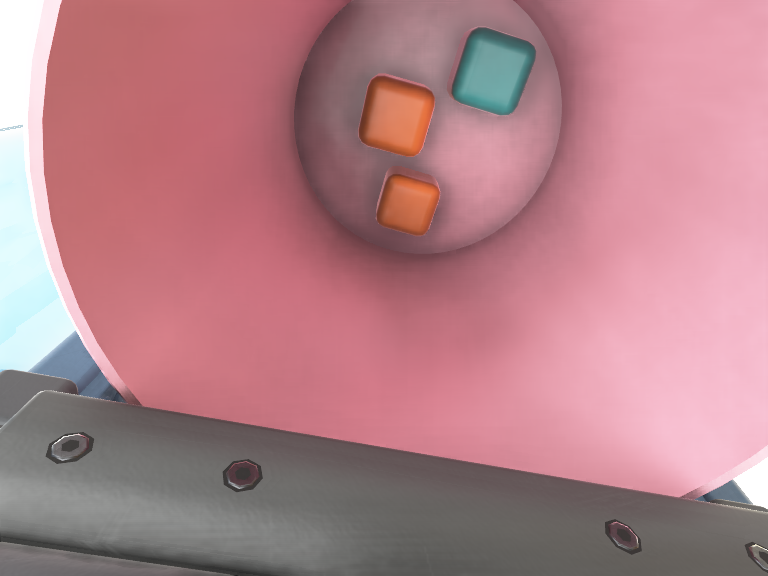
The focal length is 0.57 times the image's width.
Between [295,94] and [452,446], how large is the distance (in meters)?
0.13

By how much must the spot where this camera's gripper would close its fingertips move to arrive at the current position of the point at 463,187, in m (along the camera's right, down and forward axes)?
(0.026, -0.043, 0.020)

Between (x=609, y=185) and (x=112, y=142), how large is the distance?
0.395ft

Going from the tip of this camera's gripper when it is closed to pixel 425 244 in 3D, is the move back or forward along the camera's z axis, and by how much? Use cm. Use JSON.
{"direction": "forward", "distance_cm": 3.2}

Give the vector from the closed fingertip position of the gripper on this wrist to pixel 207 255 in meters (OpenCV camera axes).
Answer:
(-0.041, -0.012, -0.058)

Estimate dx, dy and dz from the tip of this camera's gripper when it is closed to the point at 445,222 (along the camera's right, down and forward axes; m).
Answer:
(0.020, -0.031, 0.027)

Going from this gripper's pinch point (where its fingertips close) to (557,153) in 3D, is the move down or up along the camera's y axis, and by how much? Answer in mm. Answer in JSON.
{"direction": "up", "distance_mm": 54}

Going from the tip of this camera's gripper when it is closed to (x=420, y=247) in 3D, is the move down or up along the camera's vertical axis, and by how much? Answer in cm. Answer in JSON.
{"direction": "up", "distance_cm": 2.2}

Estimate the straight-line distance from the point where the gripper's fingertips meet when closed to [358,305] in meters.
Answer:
0.02

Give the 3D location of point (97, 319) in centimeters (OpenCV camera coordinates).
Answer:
(-4.0, 0.4, 6.3)

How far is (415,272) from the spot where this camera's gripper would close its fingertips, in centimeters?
2.3

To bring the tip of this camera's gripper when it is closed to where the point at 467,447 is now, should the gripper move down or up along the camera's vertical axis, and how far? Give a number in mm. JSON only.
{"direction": "down", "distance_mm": 30}

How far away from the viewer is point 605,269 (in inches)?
4.65

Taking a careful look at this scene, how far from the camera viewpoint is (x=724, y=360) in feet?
0.26

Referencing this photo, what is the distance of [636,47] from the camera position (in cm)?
10.1

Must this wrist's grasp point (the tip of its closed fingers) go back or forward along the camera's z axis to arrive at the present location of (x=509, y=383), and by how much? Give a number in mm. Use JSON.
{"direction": "back", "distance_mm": 39}

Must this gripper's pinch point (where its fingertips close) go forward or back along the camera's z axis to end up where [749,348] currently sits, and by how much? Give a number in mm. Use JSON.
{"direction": "back", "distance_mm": 76}

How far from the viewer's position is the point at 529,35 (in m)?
0.15

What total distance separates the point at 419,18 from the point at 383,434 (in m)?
0.13

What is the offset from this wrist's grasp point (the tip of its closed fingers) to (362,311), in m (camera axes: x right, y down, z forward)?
(-0.011, 0.002, -0.013)
